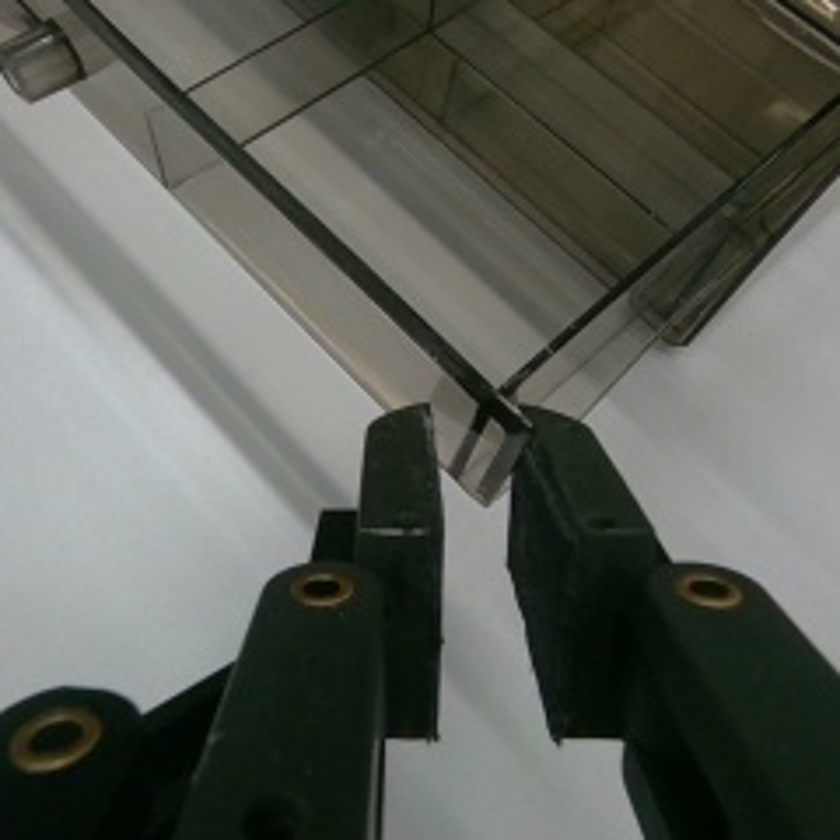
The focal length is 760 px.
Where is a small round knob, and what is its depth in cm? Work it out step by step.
Location: (33, 61)
Endpoints: (5, 78), (70, 45)
Apparent size = sqrt((70 - 5)**2 + (78 - 45)**2) = 73 px
Real size ~ 1.0 cm
Depth = focal length * real size / apparent size = 760 * 1.0 / 73 = 10.4 cm
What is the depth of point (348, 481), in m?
0.148
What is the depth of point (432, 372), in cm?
8.4
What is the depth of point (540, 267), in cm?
17.9
